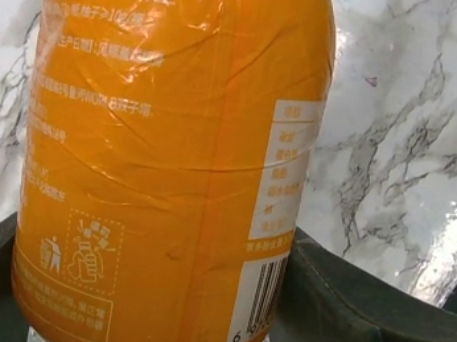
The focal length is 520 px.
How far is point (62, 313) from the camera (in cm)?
10.0
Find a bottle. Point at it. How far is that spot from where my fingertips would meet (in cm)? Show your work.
Where the fingertips would meet: pixel (150, 222), depth ≈ 14.9 cm
Bottle: pixel (169, 124), depth ≈ 8.9 cm
Ahead = object depth - fingertip depth = 8.9 - 14.9 = -6.0 cm
Right of the fingertips ≈ 0.6 cm
Down from the fingertips ≈ -2.4 cm
Total distance = √(ahead² + right² + down²) = √((-6.0)² + 0.6² + (-2.4)²) = 6.5 cm
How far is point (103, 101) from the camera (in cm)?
9.1
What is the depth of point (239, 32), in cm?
8.8
